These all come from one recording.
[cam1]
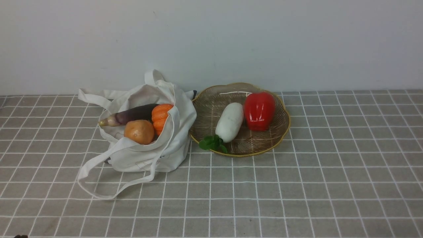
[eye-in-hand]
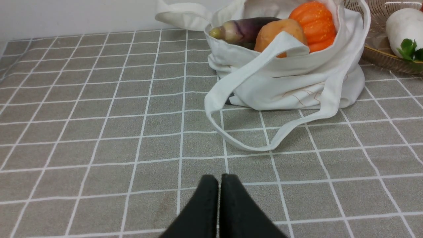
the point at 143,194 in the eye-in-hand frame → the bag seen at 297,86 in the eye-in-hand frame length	0.203 m
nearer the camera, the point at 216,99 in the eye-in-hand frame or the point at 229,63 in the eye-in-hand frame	the point at 216,99 in the eye-in-hand frame
